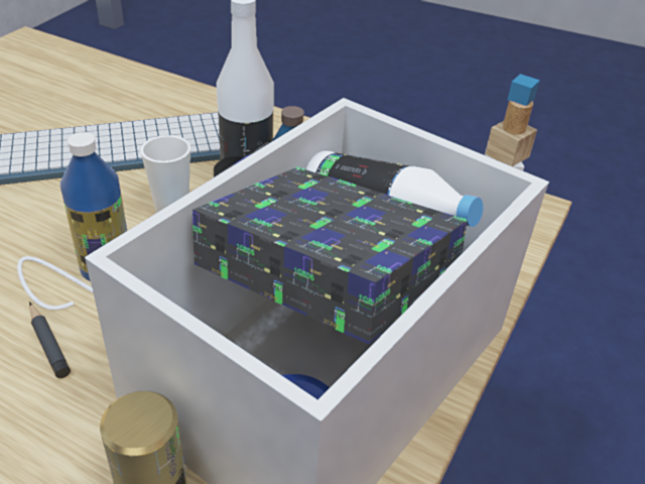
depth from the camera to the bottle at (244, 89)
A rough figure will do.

89 cm

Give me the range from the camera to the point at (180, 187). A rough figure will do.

95 cm

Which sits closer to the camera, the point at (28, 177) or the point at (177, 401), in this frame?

the point at (177, 401)

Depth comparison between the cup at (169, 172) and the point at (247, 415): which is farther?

the cup at (169, 172)

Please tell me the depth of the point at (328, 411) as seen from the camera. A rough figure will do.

49 cm

